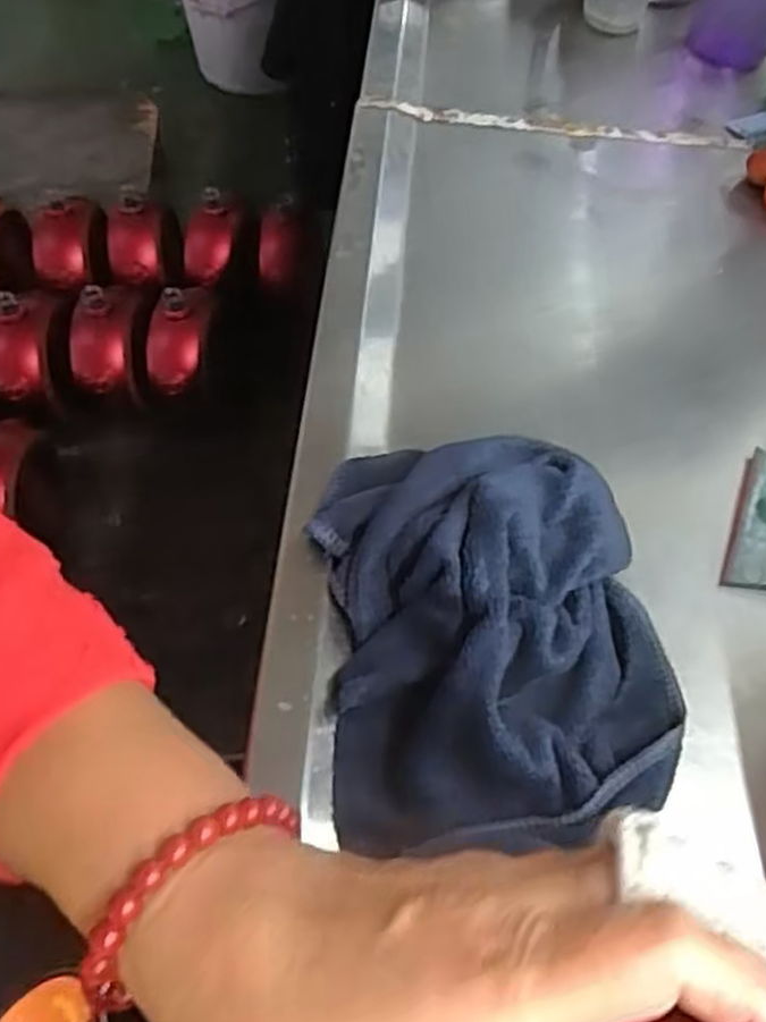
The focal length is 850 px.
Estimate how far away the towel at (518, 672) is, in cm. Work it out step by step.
Edges: (495, 437), (497, 850)
Actual size ~ 17.2 cm
Apparent size = sqrt((497 - 495)**2 + (850 - 437)**2) = 413 px
Distance from the camera = focal length * actual size / apparent size = 850 * 17.2 / 413 = 35.4 cm
